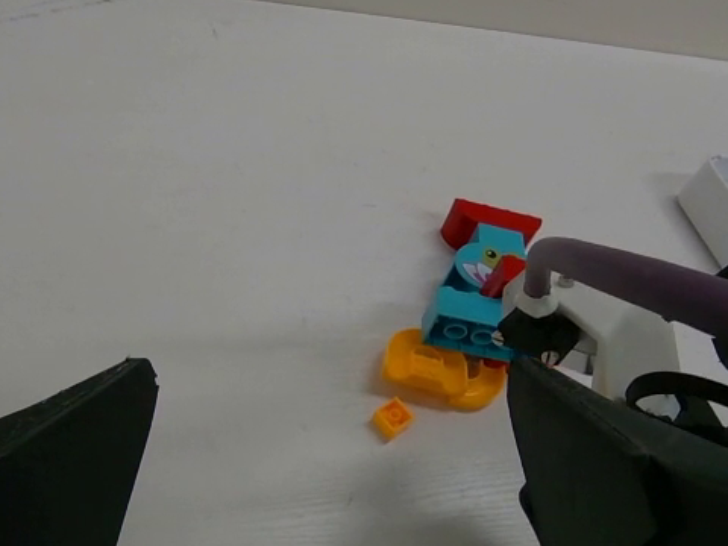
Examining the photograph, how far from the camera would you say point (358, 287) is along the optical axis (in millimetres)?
377

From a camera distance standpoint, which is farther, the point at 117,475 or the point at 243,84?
the point at 243,84

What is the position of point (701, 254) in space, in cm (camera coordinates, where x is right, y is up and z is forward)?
(27.0, 1.5, 48.0)

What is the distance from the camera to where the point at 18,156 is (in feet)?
1.249

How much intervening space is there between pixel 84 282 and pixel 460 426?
0.228 metres

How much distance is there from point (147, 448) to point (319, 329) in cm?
11.6

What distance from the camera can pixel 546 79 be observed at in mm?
597

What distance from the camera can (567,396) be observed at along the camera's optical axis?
11.1 centimetres

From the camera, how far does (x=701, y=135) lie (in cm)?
60.1

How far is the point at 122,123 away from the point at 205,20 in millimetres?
158

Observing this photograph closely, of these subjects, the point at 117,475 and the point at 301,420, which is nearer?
the point at 117,475

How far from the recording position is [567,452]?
108mm

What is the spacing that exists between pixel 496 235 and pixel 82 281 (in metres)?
0.255

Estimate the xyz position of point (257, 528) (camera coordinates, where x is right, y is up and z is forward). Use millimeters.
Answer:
(-50, -120, 271)

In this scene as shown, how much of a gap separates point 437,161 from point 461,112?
7.7 cm

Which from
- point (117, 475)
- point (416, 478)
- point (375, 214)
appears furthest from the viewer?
point (375, 214)

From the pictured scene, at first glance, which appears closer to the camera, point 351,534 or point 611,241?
point 351,534

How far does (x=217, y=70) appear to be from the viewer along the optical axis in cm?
48.6

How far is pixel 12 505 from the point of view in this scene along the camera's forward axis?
8.7cm

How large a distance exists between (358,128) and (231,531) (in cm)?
32.3

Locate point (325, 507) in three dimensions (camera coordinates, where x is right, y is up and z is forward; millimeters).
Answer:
(-19, -115, 284)

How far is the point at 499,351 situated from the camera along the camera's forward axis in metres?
0.342

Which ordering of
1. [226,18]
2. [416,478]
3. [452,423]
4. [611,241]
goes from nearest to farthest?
[416,478] → [452,423] → [611,241] → [226,18]
